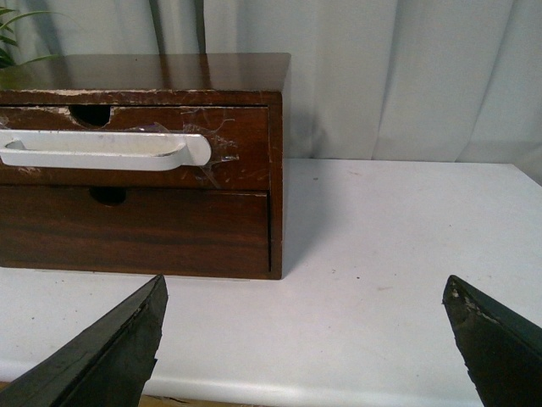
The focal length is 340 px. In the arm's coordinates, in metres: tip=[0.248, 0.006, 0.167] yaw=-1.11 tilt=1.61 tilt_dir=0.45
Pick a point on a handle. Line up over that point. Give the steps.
Handle: at (102, 149)
Going straight down, the gripper lands: below the picture
Offset right in the picture ≈ -0.163 m
Offset up in the picture ≈ 0.218 m
Picture right, in the arm's axes = (cos(yaw), sin(yaw)) = (cos(-1.11), sin(-1.11)) = (0.445, -0.896)
Picture up, in the arm's axes = (-sin(yaw), cos(yaw)) = (0.896, 0.445)
Move = offset right × picture right + offset up × picture up = -0.163 × (0.445, -0.896) + 0.218 × (0.896, 0.445) = (0.123, 0.243) m
Target = tip + move = (0.248, 0.006) + (0.123, 0.243) = (0.371, 0.249) m
Distance to move = √(0.123² + 0.243²) = 0.272 m
Already lined up (within 0.02 m)? 0.272 ≥ 0.02, so no
